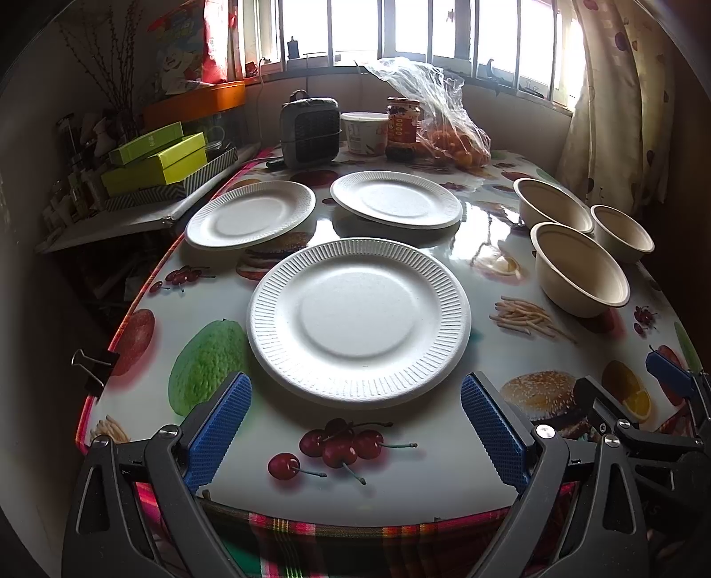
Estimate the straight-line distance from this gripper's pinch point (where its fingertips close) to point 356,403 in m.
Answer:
0.037

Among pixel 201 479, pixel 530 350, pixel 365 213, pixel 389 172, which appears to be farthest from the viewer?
pixel 389 172

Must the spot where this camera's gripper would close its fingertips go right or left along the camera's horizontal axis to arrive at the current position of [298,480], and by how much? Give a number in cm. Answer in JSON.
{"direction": "left", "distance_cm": 3.1}

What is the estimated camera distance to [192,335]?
204 millimetres

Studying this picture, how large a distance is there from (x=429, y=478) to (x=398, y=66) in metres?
0.692

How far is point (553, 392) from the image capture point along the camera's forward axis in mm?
157

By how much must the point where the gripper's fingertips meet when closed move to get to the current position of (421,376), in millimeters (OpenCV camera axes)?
(43, 15, 35)

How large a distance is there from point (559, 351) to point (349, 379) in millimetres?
179

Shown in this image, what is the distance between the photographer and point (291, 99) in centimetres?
40.3

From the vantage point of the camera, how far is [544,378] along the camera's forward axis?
167 millimetres

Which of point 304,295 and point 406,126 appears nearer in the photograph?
point 304,295

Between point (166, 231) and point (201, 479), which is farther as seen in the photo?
point (166, 231)

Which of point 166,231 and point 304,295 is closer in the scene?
point 304,295

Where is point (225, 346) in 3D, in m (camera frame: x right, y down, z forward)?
(-0.101, 0.038, 0.197)

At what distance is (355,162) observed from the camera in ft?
1.615

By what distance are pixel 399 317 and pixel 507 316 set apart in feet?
0.323

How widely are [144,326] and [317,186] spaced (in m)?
0.317

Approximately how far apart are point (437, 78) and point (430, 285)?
0.544 m

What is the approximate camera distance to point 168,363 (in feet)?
0.601

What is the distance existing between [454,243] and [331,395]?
0.218 m

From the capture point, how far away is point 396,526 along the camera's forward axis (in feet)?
0.358

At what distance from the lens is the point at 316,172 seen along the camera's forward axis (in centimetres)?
45.2

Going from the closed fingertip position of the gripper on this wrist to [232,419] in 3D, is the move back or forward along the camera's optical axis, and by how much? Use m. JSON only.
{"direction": "back", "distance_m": 0.040}

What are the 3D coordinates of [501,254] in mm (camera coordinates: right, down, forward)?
(166, -49, 274)

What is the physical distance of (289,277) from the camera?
0.789 feet

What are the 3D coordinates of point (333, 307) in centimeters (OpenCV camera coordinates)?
(-1.6, 0.7, 22.3)

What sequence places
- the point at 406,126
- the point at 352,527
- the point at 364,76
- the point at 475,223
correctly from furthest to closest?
the point at 364,76 → the point at 406,126 → the point at 475,223 → the point at 352,527
